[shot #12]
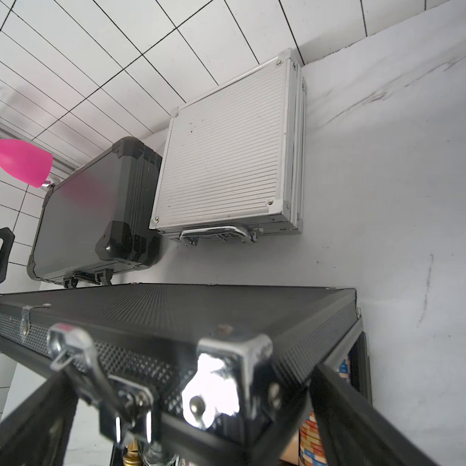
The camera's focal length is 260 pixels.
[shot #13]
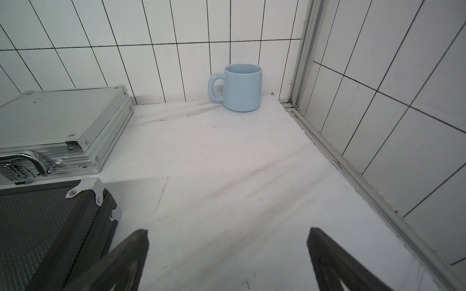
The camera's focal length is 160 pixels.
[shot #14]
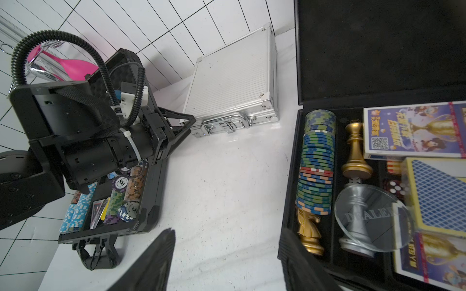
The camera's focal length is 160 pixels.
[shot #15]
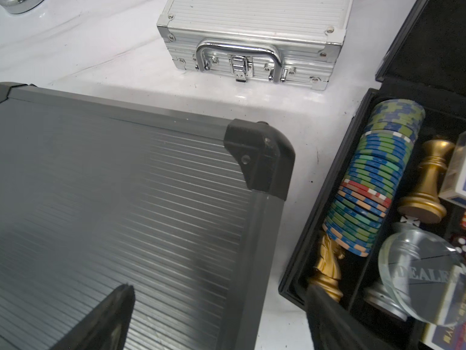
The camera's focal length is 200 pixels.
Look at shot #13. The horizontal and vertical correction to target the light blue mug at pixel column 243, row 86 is 1.3 inches to the right and 1.3 inches up.
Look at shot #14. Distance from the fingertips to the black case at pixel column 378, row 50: 10.8 inches.
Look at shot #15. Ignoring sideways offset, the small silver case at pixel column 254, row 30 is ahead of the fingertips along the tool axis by 7.7 inches.
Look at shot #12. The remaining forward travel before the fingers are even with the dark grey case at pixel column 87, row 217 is 14.4 inches.
